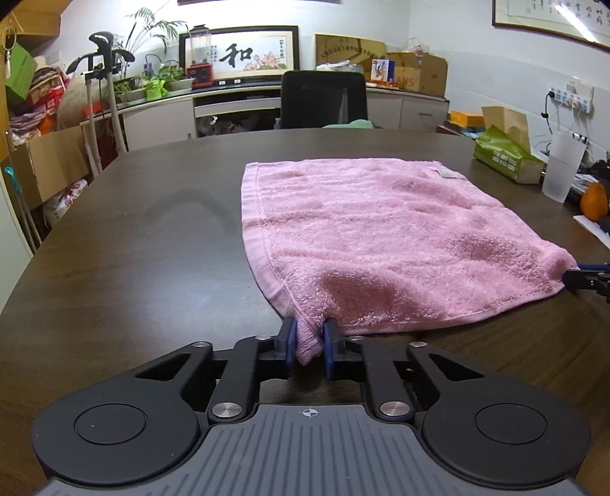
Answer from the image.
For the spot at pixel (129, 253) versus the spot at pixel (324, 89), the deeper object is the spot at pixel (324, 89).
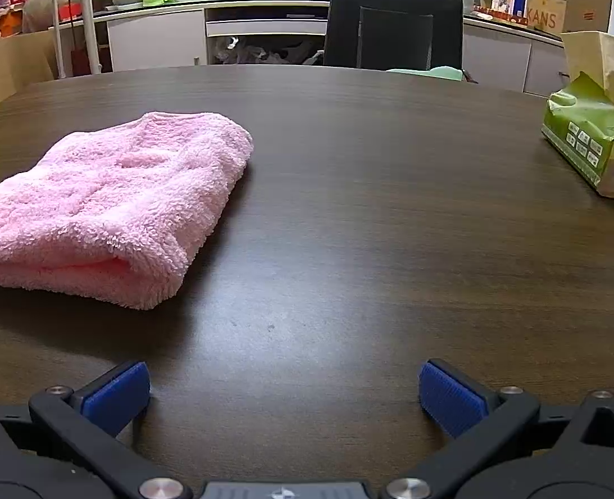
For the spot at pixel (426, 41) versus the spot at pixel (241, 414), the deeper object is the spot at pixel (426, 41).
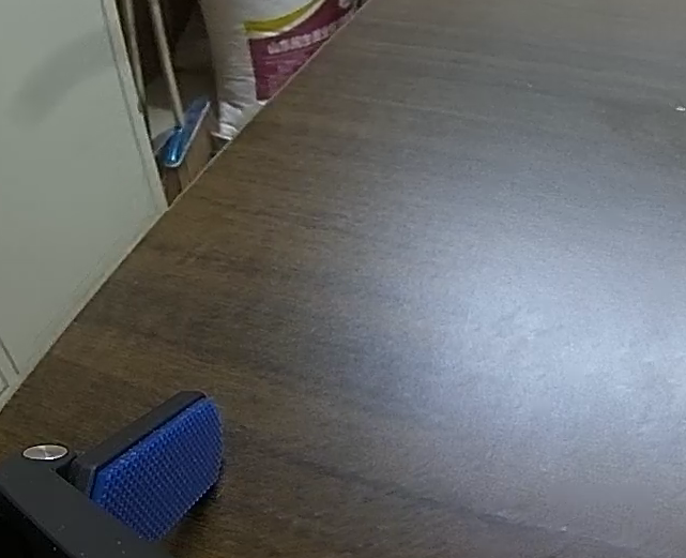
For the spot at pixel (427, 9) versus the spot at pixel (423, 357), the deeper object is the spot at pixel (427, 9).
